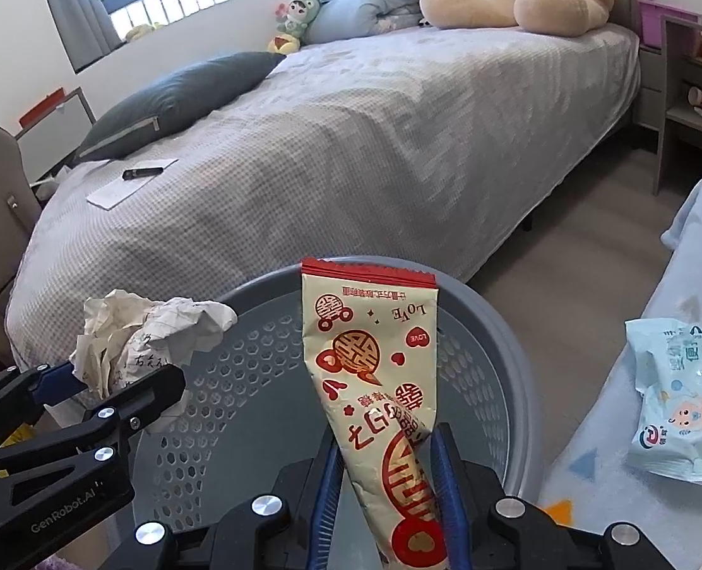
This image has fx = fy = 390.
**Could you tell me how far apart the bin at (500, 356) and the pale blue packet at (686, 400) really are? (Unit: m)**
0.100 m

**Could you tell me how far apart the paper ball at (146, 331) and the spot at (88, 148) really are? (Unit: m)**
0.845 m

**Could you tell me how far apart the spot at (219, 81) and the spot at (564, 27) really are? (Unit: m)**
0.845 m

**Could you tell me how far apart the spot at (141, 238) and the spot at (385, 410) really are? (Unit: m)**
0.388 m

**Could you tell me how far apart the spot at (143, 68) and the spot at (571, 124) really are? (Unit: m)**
1.681 m

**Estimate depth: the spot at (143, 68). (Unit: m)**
1.365 m

